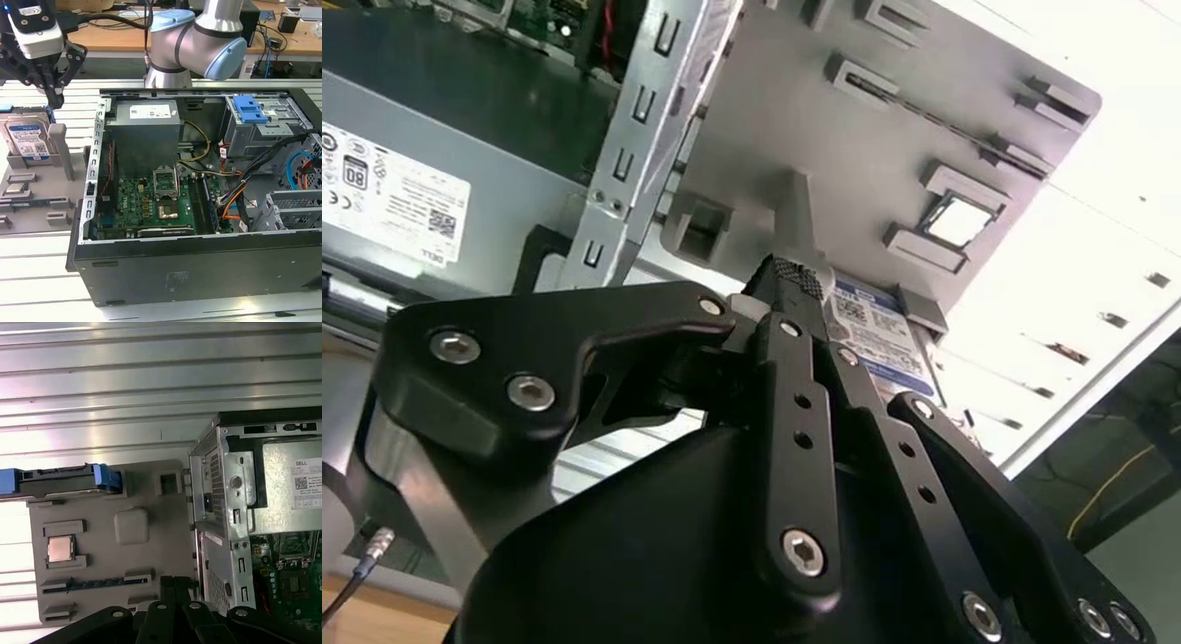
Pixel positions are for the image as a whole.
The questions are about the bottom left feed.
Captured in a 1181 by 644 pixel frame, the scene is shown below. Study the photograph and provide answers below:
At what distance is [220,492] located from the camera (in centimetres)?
23.2

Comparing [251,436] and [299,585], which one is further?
[299,585]

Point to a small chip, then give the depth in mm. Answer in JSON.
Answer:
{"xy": [62, 548], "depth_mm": 352}

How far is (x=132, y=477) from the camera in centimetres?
37.0

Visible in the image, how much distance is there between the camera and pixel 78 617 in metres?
0.36

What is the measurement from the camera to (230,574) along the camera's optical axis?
0.21m

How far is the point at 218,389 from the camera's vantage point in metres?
0.39

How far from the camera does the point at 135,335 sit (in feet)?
1.28

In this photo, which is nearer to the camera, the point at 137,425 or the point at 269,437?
the point at 269,437

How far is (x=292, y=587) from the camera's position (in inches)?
14.14

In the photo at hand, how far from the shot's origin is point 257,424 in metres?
0.22

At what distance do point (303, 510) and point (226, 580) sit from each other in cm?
8.8

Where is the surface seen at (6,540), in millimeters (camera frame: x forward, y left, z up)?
(368, 218, -82)

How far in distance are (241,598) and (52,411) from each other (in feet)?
1.11

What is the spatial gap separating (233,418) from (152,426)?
7.31 inches

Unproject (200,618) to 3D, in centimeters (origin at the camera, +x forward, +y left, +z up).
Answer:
(10.2, -1.5, -5.2)

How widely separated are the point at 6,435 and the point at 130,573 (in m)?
0.26

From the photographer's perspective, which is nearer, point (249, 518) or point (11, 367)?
point (249, 518)
